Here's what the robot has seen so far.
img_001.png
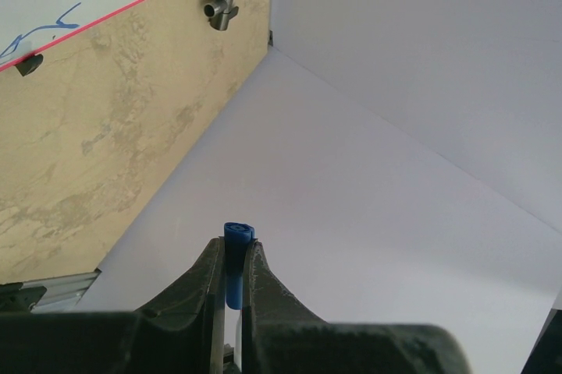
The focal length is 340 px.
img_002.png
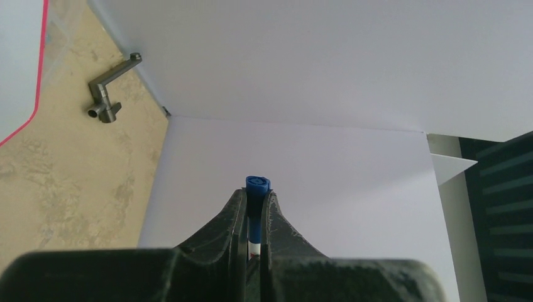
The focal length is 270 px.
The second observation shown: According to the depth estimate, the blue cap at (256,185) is 5 inches from the camera.
